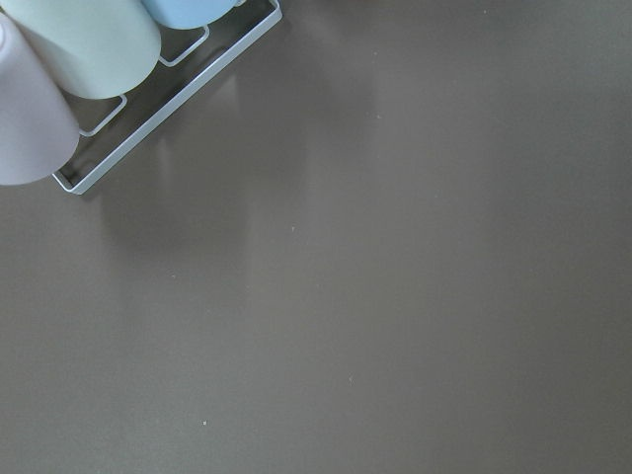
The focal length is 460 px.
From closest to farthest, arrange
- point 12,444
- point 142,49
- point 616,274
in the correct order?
point 142,49 < point 616,274 < point 12,444

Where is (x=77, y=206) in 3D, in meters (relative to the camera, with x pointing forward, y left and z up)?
(0.385, 0.200, 0.028)

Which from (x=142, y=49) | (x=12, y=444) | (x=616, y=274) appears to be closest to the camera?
(x=142, y=49)

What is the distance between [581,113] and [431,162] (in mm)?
120

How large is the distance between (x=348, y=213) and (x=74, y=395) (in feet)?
0.874

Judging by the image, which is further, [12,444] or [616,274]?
[12,444]

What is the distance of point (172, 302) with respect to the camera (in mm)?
371

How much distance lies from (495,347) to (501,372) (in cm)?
1.9

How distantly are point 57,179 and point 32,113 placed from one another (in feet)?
0.389

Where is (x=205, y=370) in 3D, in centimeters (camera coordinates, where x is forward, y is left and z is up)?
(36.4, 8.8, -10.4)

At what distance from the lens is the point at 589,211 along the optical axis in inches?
13.61

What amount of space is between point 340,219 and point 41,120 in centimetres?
21.2

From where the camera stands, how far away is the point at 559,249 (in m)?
0.346

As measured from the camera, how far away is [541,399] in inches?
13.34

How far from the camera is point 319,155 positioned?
0.369 meters

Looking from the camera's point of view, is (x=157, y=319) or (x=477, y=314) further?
(x=157, y=319)

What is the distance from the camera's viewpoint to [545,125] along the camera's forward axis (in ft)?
1.160

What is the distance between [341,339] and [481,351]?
4.16 inches

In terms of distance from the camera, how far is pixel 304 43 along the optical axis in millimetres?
377

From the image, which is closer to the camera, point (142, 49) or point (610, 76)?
point (142, 49)

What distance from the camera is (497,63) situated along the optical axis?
0.361 m

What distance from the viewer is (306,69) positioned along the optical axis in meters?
0.375

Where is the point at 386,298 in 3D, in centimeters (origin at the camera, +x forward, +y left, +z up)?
(35.5, -5.4, -4.6)
